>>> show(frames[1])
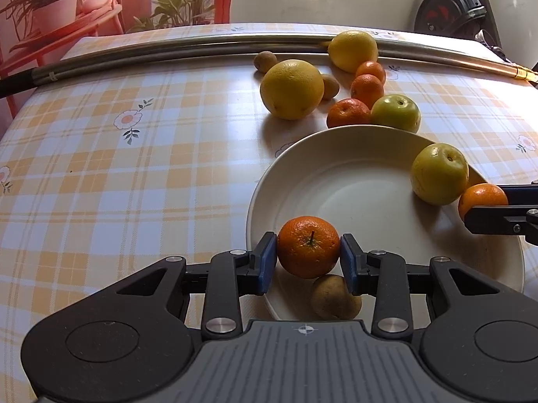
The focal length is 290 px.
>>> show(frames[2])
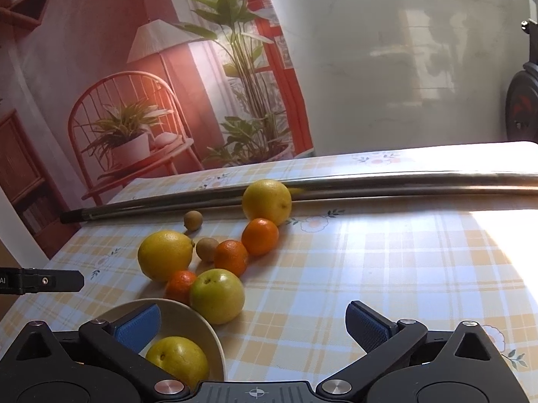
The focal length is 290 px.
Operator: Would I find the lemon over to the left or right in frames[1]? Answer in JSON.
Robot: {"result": "right"}
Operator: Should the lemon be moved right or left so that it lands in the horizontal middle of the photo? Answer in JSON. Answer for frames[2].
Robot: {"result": "right"}
